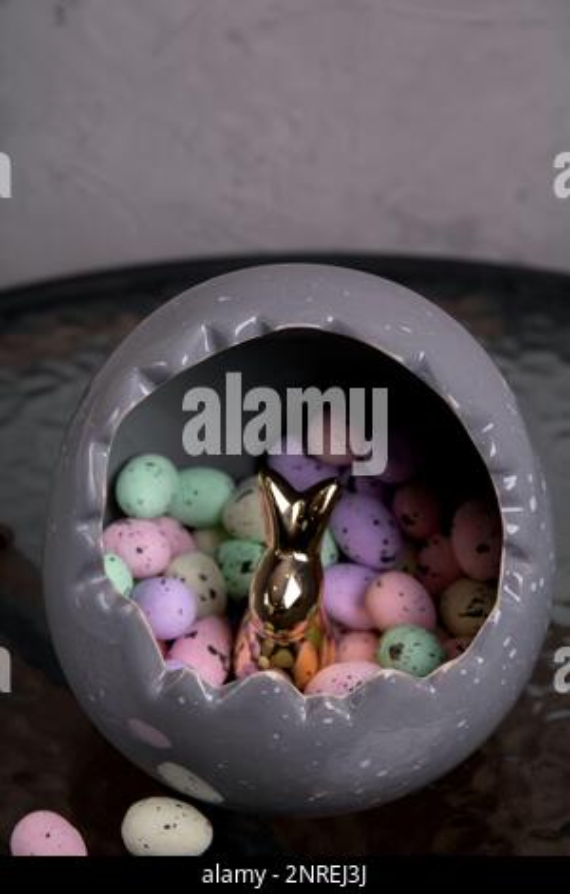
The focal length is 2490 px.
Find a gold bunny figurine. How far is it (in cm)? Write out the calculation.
Pixel: (289, 558)
Edge pixels: (278, 641), (299, 493)
Apparent span = sqrt((299 - 278)**2 + (641 - 493)**2) = 149 px
Physical span ~ 4.9 cm
Depth = focal length * physical span / apparent span = 2490 * 4.9 / 149 = 81.9 cm
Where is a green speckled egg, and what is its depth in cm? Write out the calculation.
Pixel: (200, 581)
Edge pixels: (183, 554), (223, 613)
Apparent span = sqrt((223 - 183)**2 + (613 - 554)**2) = 71 px
Physical span ~ 2.5 cm
Depth = focal length * physical span / apparent span = 2490 * 2.5 / 71 = 87.7 cm
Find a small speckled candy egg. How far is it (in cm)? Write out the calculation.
Pixel: (166, 828)
Edge pixels: (122, 824), (211, 832)
Apparent span = sqrt((211 - 122)**2 + (832 - 824)**2) = 89 px
Physical span ~ 2.9 cm
Depth = focal length * physical span / apparent span = 2490 * 2.9 / 89 = 81.1 cm
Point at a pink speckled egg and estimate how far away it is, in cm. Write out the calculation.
Pixel: (477, 539)
Edge pixels: (474, 501), (481, 579)
Apparent span = sqrt((481 - 474)**2 + (579 - 501)**2) = 78 px
Physical span ~ 2.6 cm
Depth = focal length * physical span / apparent span = 2490 * 2.6 / 78 = 83.0 cm
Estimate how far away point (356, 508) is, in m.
0.874
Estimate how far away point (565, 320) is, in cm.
98.8
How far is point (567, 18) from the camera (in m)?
1.110
